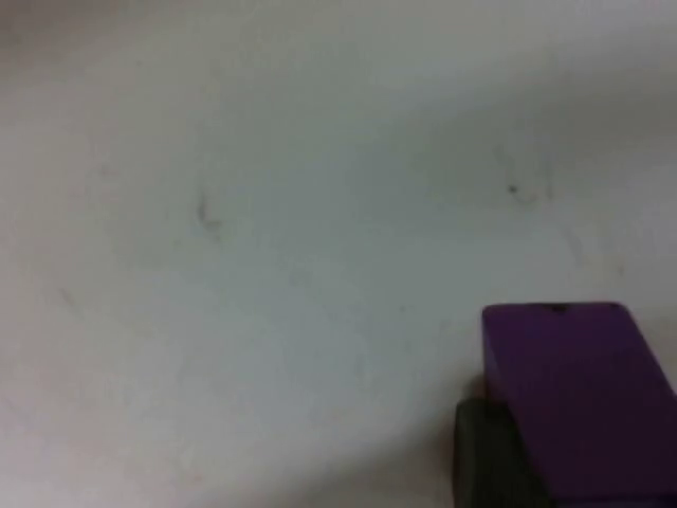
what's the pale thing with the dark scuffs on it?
It's a flat, whitish surface, though I can't tell whether it's a table or something else.
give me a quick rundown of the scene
Mostly a blurry, off-white surface with small dark marks and soft shadows. A blocky purple piece with a black part beside it sticks in at the bottom right, possibly the gripper's own finger. Nothing else is clearly sitting on the surface.
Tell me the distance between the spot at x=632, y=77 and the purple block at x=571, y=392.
I get 7.4 centimeters.
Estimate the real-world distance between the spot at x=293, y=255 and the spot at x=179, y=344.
That's roughly 2.8 centimeters.
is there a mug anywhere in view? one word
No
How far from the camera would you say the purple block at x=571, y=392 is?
I'd estimate 11.4 centimeters.
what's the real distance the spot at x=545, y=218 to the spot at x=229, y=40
roughly 7.5 centimeters
